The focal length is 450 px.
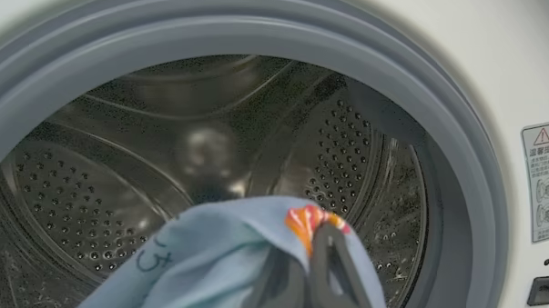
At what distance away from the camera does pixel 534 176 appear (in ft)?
0.789

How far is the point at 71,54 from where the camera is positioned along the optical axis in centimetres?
17.0

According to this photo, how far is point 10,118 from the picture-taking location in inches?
6.76

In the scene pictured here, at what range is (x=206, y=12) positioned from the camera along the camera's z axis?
0.579 feet

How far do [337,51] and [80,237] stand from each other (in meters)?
0.448

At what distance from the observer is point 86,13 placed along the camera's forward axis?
0.167m

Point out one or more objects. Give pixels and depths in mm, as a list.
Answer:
- steel drum [102,179]: 515 mm

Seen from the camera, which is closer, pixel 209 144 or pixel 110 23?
pixel 110 23

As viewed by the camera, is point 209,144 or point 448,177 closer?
point 448,177

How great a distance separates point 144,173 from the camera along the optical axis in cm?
51.8

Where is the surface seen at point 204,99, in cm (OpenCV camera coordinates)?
(-7.4, -5.9, 49.0)

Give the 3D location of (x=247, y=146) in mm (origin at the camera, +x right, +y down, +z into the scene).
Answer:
(-31, -8, 523)

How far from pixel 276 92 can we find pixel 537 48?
318mm

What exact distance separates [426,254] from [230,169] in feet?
0.893

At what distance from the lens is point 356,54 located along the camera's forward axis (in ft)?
0.624

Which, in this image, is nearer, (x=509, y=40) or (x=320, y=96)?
(x=509, y=40)

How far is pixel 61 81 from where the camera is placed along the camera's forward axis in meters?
0.171

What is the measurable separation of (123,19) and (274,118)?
1.152 feet
